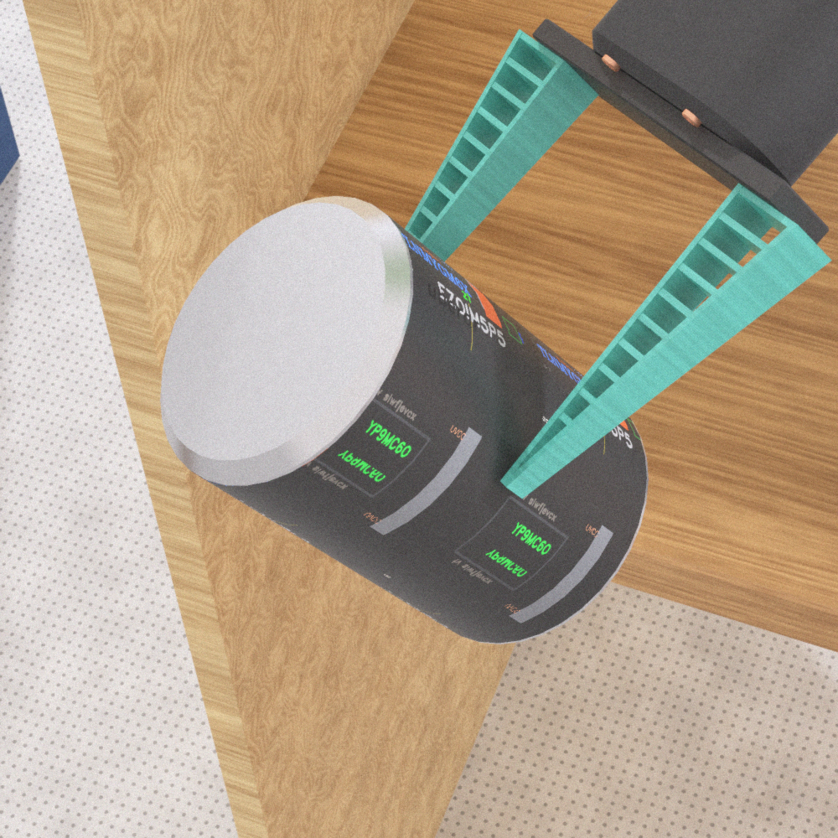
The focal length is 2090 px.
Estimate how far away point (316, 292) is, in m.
0.473
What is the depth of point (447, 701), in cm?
153.3
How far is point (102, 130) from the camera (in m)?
0.699
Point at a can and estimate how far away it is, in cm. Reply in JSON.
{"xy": [395, 422], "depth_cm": 46.0}
